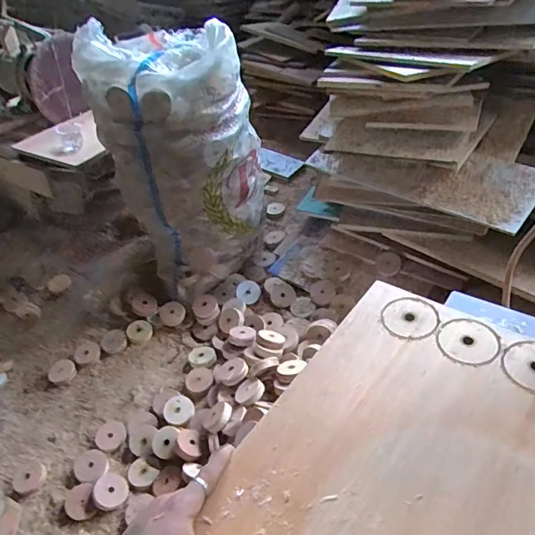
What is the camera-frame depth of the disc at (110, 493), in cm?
90.5
